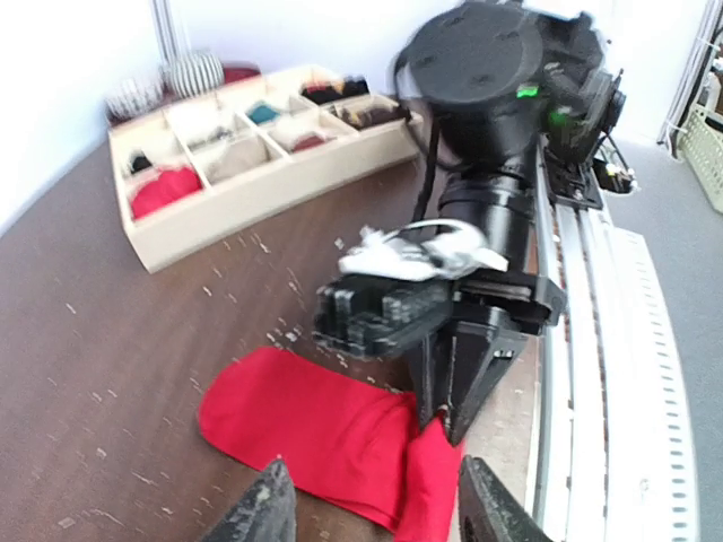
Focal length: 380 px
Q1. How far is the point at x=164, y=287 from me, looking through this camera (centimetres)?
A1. The range from the camera to the point at x=164, y=287 is 30.6cm.

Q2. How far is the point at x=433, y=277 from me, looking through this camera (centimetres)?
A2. The range from the camera to the point at x=433, y=277 is 14.5cm.

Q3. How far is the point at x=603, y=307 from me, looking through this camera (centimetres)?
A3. The range from the camera to the point at x=603, y=307 is 29.1cm.

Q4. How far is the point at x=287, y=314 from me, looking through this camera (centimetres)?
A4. The range from the camera to the point at x=287, y=314 is 28.9cm.

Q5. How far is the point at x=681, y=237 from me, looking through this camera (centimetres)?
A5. The range from the camera to the point at x=681, y=237 is 35.7cm.

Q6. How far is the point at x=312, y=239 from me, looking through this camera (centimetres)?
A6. The range from the camera to the point at x=312, y=239 is 34.5cm.

